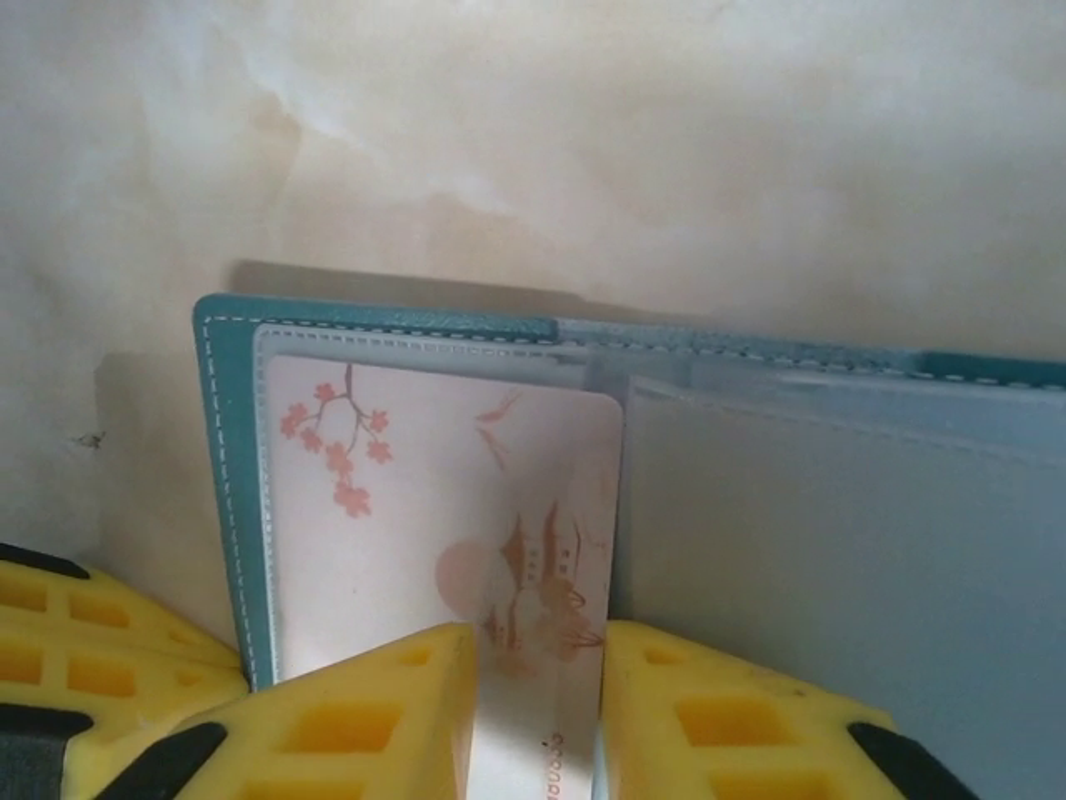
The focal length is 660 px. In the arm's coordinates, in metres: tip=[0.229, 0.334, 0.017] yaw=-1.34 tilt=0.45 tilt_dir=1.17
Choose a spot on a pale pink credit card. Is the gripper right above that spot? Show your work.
Pale pink credit card: pixel (435, 499)
Going straight down, the gripper lands at: (537, 654)
Error right in the image ≈ -0.014 m
Error up in the image ≈ 0.022 m
Image right, in the arm's axes = (cos(yaw), sin(yaw)) = (cos(-1.34), sin(-1.34)) = (0.229, -0.973)
Image up, in the arm's axes = (-sin(yaw), cos(yaw)) = (0.973, 0.229)
Move = error right · image right + error up · image up = -0.014 · (0.229, -0.973) + 0.022 · (0.973, 0.229) = (0.018, 0.019) m
Goal = tip + move = (0.229, 0.334) + (0.018, 0.019) = (0.247, 0.353) m
Distance to move = √(0.018² + 0.019²) = 0.026 m
Lined up (within 0.02 m)? 0.026 ≥ 0.02, so no
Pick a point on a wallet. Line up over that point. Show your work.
Wallet: pixel (841, 515)
Going straight down, the gripper lands at: (537, 654)
Error right in the image ≈ 0.038 m
Error up in the image ≈ 0.023 m
Image right, in the arm's axes = (cos(yaw), sin(yaw)) = (cos(-1.34), sin(-1.34)) = (0.229, -0.973)
Image up, in the arm's axes = (-sin(yaw), cos(yaw)) = (0.973, 0.229)
Move = error right · image right + error up · image up = 0.038 · (0.229, -0.973) + 0.023 · (0.973, 0.229) = (0.031, -0.032) m
Goal = tip + move = (0.229, 0.334) + (0.031, -0.032) = (0.260, 0.302) m
Distance to move = √(0.031² + (-0.032)²) = 0.045 m
Lined up already (within 0.02 m)? 0.045 ≥ 0.02, so no
